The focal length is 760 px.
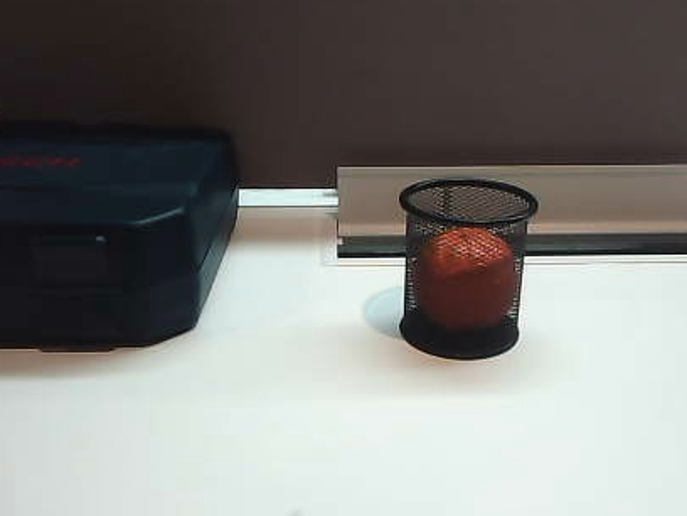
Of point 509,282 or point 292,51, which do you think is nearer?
point 509,282

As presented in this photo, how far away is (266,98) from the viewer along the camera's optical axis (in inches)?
28.68

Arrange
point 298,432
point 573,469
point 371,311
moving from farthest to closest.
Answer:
point 371,311, point 298,432, point 573,469

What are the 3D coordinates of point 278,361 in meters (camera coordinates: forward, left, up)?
(0.493, 0.042, -0.067)

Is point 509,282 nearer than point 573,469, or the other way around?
point 573,469

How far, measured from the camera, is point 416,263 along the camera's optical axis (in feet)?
1.646

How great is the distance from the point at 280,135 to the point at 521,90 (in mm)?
235

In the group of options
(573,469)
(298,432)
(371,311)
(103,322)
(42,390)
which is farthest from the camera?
(371,311)

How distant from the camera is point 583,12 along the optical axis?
689mm

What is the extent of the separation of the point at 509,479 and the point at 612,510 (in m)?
0.050

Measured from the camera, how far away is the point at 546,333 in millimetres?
515

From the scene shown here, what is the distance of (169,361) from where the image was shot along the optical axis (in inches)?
19.55

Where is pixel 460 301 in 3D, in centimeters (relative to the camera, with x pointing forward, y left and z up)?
(48.5, -7.5, -2.8)

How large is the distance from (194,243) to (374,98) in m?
0.282

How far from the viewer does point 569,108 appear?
2.392 feet

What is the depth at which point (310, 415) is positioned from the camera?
1.428 feet

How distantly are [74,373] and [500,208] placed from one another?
29.5 cm

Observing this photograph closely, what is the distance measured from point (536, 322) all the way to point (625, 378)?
83 millimetres

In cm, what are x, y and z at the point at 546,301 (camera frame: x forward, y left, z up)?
(56.2, -15.1, -3.2)

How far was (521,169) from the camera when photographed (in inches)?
28.55

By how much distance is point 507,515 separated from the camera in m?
0.355

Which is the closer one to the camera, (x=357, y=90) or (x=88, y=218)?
(x=88, y=218)

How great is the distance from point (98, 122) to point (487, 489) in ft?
1.742
